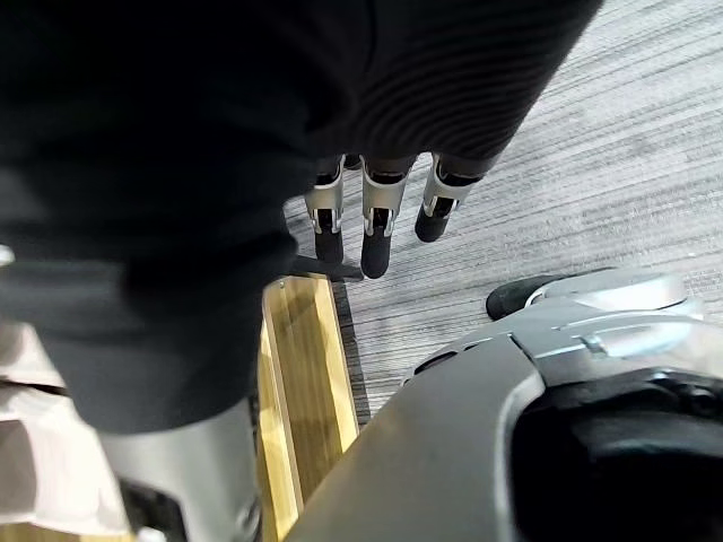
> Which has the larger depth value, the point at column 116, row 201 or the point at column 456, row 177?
The point at column 456, row 177
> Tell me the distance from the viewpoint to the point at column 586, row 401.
About 89 mm
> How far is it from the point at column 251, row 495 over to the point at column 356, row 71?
About 82 mm
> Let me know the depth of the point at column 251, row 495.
About 71 mm
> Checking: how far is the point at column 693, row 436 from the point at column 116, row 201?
About 115 mm
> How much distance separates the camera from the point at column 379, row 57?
About 53 mm
